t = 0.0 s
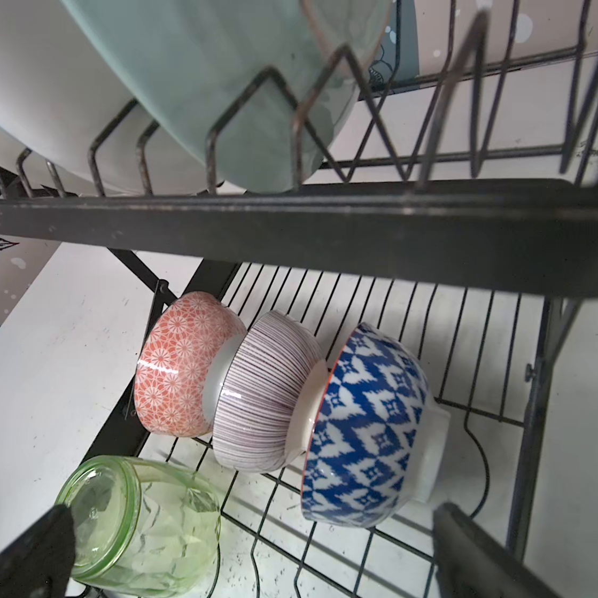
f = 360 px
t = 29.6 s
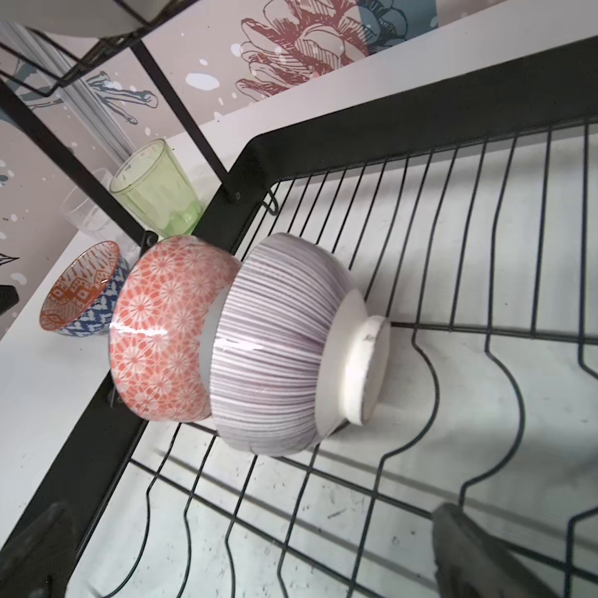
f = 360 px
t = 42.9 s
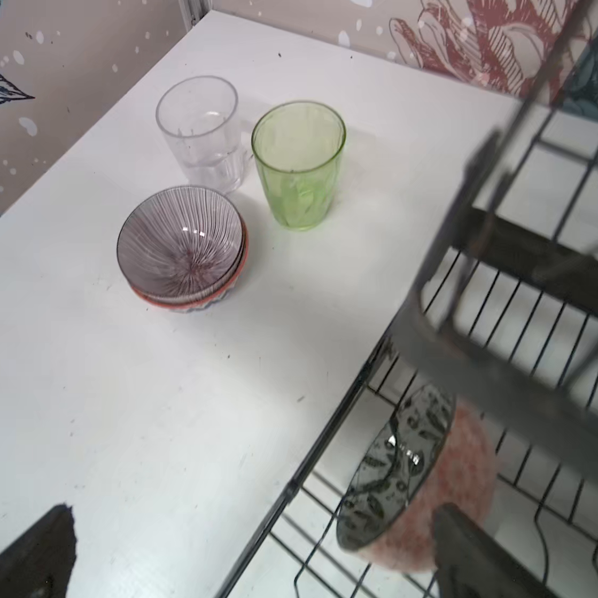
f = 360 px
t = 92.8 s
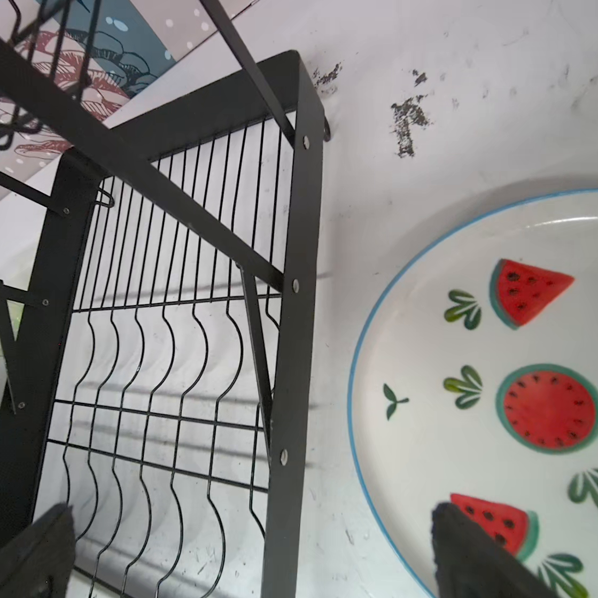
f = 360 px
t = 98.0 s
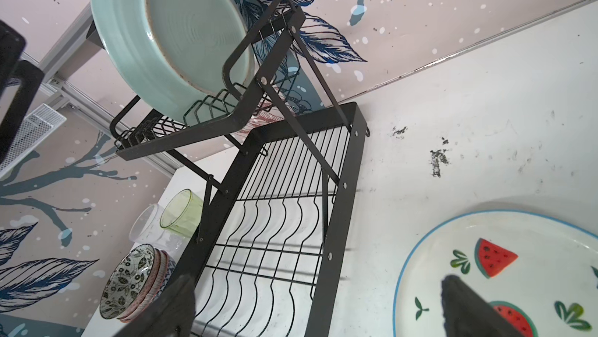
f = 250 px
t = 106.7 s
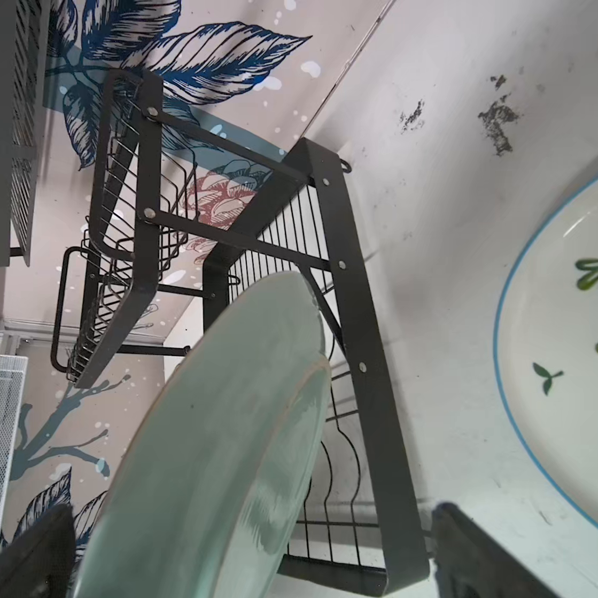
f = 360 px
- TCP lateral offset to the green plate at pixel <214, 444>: 1 cm to the left
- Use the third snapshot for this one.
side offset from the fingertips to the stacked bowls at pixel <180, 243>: 7 cm to the left
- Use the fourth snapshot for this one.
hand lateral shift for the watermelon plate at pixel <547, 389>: 15 cm to the right
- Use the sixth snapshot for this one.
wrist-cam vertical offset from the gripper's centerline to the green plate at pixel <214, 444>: 1 cm up
